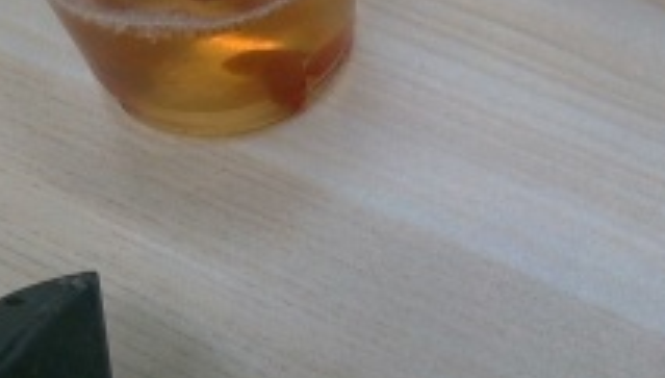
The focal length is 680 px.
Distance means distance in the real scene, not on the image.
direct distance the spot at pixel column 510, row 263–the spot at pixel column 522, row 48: 4.6 cm
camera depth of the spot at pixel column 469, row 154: 11.7 cm
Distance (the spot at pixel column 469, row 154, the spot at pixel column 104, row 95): 6.8 cm
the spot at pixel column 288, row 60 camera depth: 11.2 cm
